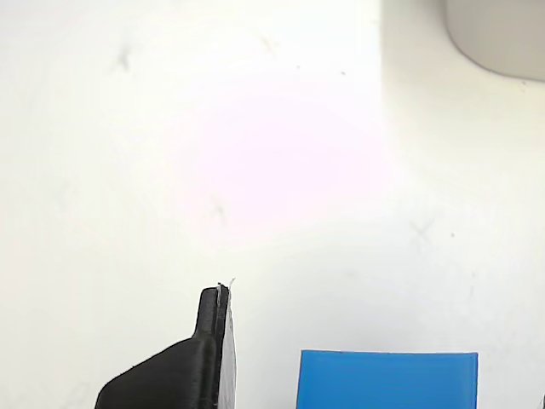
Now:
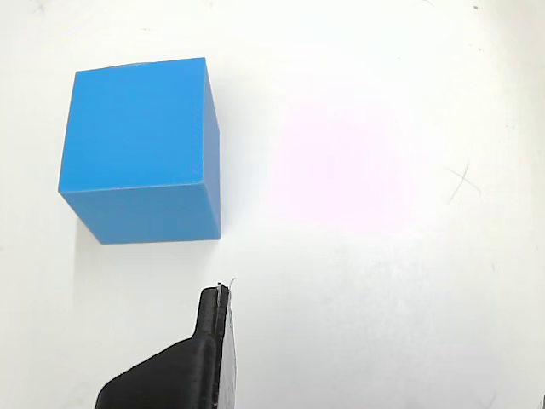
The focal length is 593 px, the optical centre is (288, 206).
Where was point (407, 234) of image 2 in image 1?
out of view
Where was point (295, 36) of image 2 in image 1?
[493, 296]
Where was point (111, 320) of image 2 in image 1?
out of view
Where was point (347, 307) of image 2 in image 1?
out of view
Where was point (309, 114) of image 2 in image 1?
[502, 392]
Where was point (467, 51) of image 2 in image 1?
out of view
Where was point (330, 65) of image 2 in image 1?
[525, 334]
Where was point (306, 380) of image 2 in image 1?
out of view
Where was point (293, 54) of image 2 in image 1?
[491, 320]
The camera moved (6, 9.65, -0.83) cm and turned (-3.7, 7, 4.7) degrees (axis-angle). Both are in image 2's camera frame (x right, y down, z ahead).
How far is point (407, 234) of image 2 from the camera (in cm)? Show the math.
In image 1: out of view, so can't triangulate
Depth ≈ 22.4 cm
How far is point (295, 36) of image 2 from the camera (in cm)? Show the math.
In image 1: (493, 296)
Lens distortion: too large to triangulate
Depth ≈ 26.4 cm
